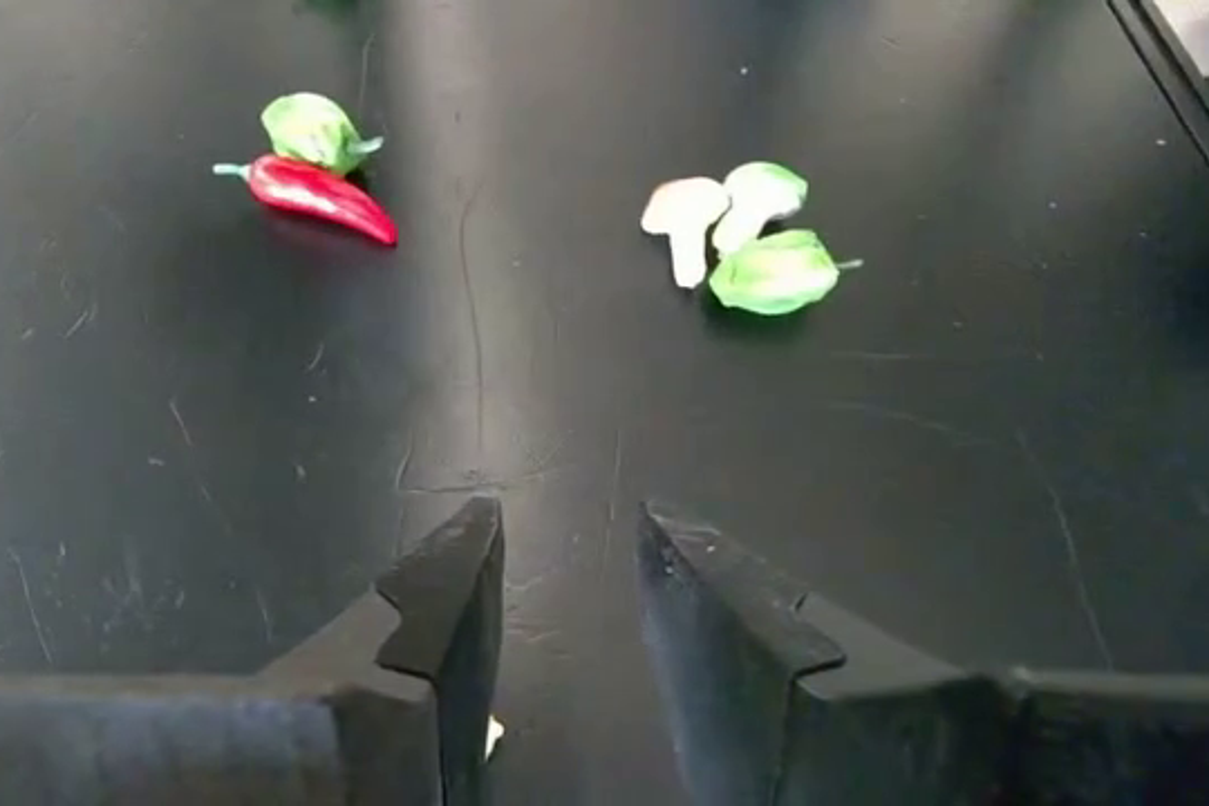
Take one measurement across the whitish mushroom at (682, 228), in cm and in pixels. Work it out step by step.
Physical span: about 2.1 cm
Endpoints: (644, 215), (705, 236)
Apparent span = sqrt((705 - 644)^2 + (236 - 215)^2) = 65 px
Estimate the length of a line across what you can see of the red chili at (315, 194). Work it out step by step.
Physical span: about 5.8 cm
Endpoints: (230, 166), (389, 219)
Apparent span = sqrt((389 - 230)^2 + (219 - 166)^2) = 168 px
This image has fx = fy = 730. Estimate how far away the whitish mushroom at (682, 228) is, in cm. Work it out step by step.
Depth = focal length * physical span / apparent span = 730 * 2.1 / 65 = 23.6 cm
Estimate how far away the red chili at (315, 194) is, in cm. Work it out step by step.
Depth = focal length * physical span / apparent span = 730 * 5.8 / 168 = 25.2 cm
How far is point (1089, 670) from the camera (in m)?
0.192
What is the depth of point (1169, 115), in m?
0.287
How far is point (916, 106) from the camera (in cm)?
28.3
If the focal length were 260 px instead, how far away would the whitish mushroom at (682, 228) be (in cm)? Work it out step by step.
Depth = focal length * physical span / apparent span = 260 * 2.1 / 65 = 8.4 cm
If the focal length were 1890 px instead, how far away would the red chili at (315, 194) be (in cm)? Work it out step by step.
Depth = focal length * physical span / apparent span = 1890 * 5.8 / 168 = 65.2 cm
